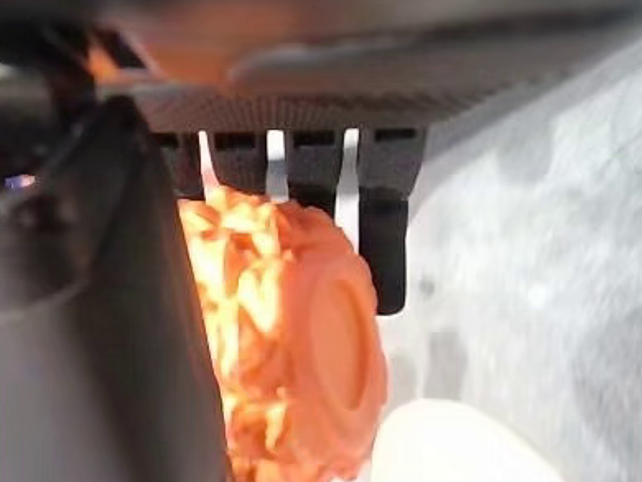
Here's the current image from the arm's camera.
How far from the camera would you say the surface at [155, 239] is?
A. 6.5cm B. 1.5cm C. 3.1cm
A.
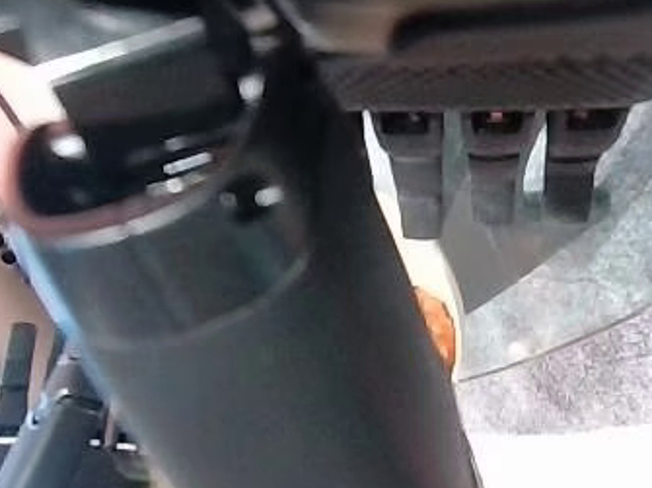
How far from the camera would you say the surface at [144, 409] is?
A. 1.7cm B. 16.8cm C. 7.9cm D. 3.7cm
C.
